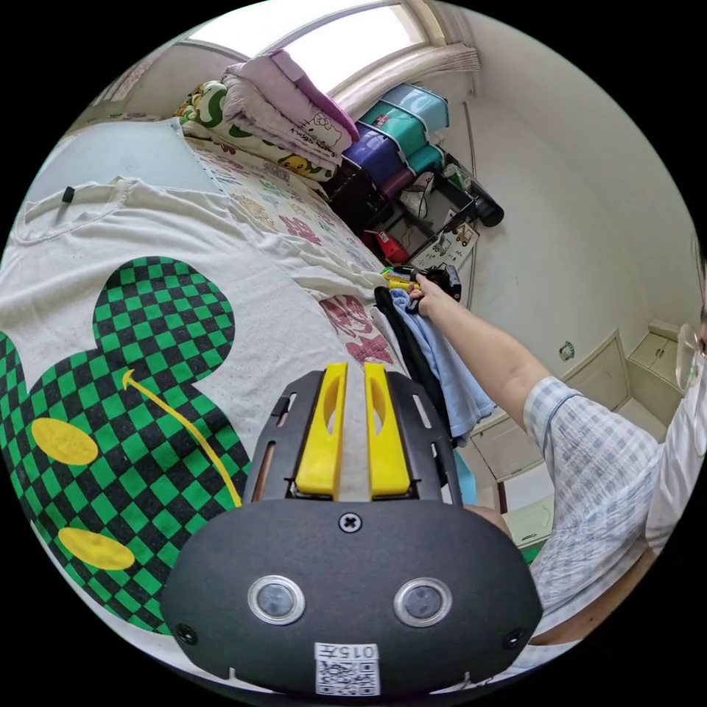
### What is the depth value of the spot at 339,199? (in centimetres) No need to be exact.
141 centimetres

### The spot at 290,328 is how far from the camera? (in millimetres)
251 millimetres

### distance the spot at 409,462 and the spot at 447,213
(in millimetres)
2426 millimetres

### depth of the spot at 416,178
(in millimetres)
1521 millimetres

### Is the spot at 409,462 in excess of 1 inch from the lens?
Yes

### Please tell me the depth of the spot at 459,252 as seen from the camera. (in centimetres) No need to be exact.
189 centimetres

